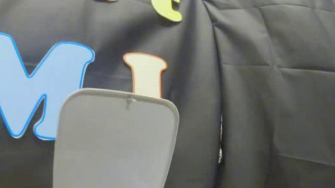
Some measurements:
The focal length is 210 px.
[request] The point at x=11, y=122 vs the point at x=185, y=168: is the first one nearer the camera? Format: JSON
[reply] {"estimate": true}
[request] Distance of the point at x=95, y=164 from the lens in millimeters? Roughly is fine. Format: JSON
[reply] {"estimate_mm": 288}
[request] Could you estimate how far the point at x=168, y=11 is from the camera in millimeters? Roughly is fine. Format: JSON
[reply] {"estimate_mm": 1028}
